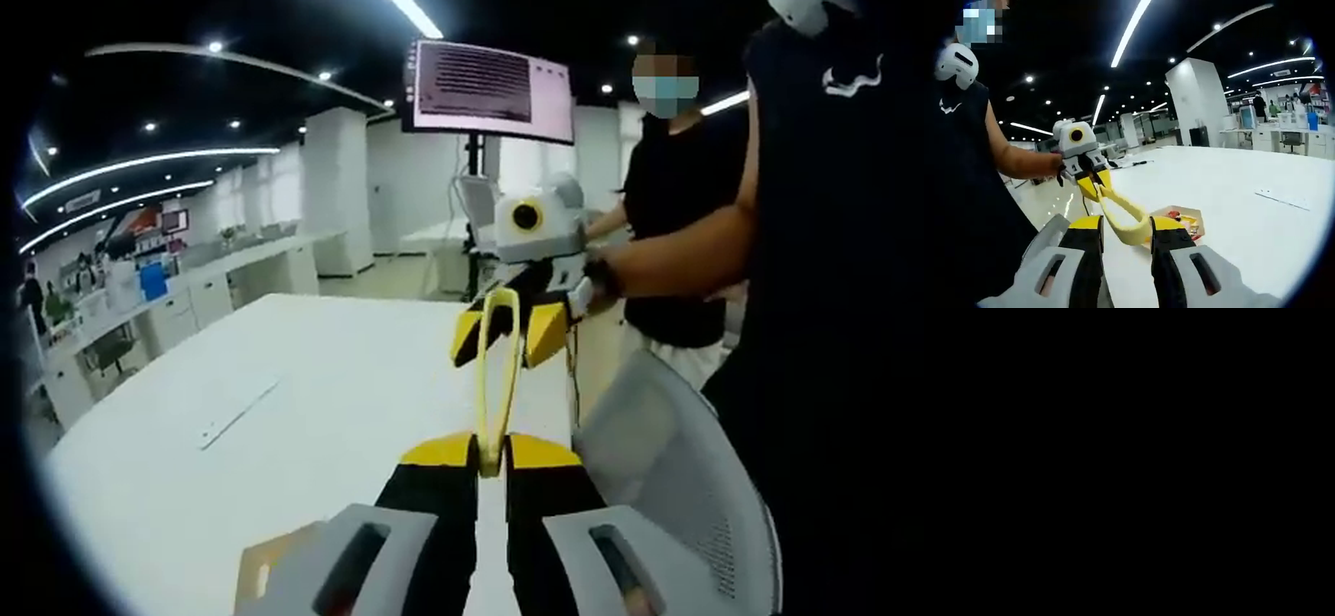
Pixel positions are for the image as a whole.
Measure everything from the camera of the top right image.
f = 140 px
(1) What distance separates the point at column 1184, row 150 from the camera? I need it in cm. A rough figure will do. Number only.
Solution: 138
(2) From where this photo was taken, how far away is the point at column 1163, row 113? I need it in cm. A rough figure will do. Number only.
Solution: 555
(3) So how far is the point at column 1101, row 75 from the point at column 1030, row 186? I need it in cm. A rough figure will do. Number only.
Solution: 535
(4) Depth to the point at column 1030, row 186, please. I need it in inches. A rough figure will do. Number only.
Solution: 191
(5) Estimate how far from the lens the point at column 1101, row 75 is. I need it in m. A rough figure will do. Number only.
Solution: 3.07
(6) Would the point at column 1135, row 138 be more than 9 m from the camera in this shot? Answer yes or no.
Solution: No.
